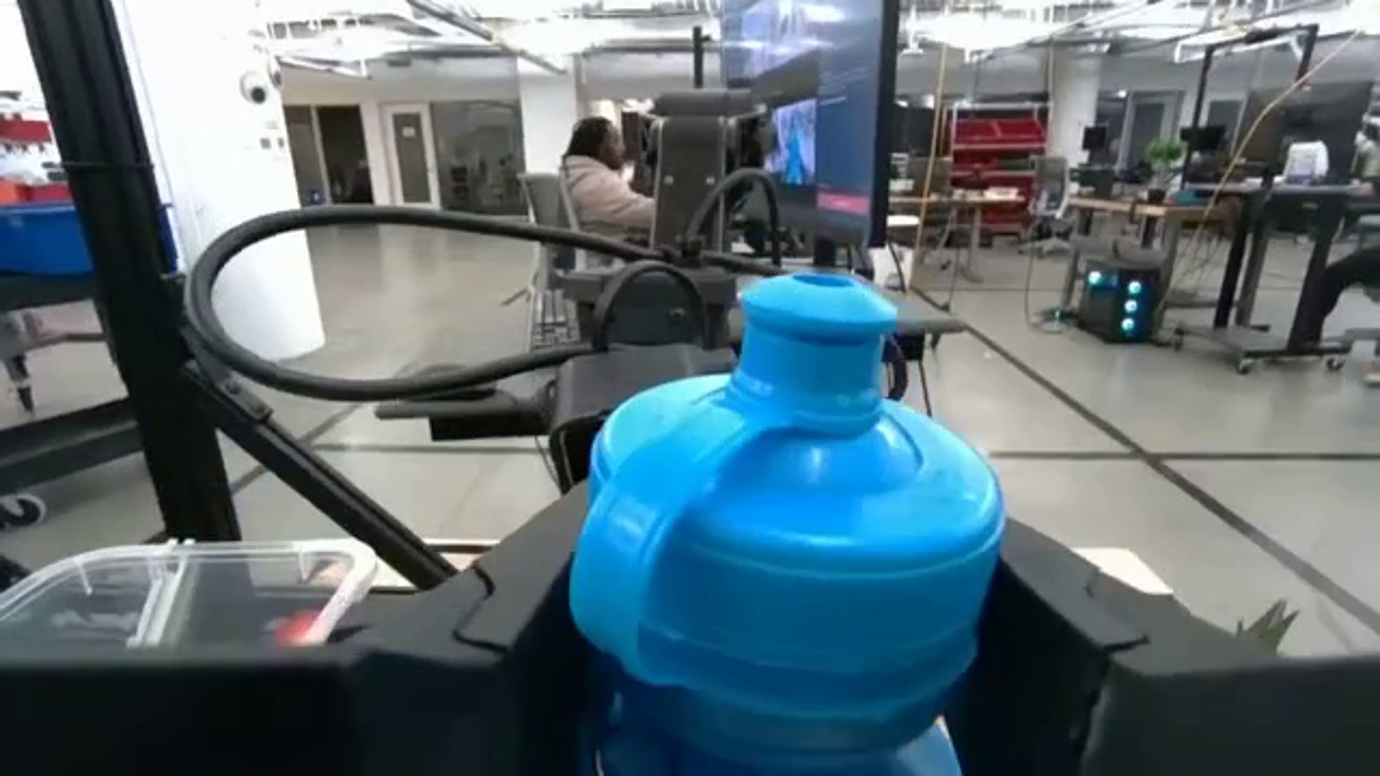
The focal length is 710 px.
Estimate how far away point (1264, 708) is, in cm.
4.6
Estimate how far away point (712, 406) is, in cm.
7.7
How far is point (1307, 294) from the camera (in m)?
3.70
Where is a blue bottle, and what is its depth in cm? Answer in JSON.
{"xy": [783, 567], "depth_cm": 6.5}
